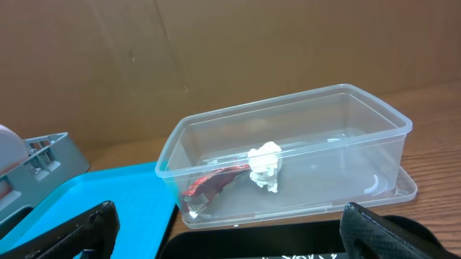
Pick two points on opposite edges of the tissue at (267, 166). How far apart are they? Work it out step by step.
Real size: about 3.6 cm
Edge pixels: (251, 168), (280, 166)
Apparent size = sqrt((280 - 251)^2 + (168 - 166)^2) = 29 px
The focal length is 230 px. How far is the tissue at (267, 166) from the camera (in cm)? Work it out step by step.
Depth = focal length * real size / apparent size = 230 * 3.6 / 29 = 28.6 cm
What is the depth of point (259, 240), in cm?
26.3
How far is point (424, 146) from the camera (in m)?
0.38
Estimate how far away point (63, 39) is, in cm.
56.3
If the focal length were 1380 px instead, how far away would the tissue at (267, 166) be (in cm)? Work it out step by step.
Depth = focal length * real size / apparent size = 1380 * 3.6 / 29 = 171.3 cm
